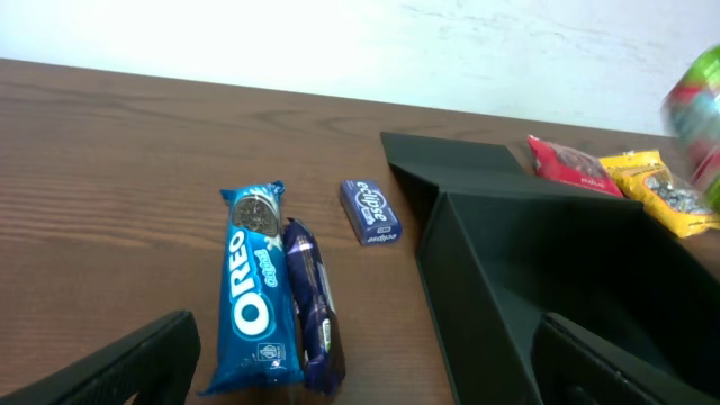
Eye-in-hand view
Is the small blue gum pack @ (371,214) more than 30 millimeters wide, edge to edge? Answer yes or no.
Yes.
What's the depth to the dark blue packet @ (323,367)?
219 millimeters.
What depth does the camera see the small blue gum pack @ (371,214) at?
345 millimeters.
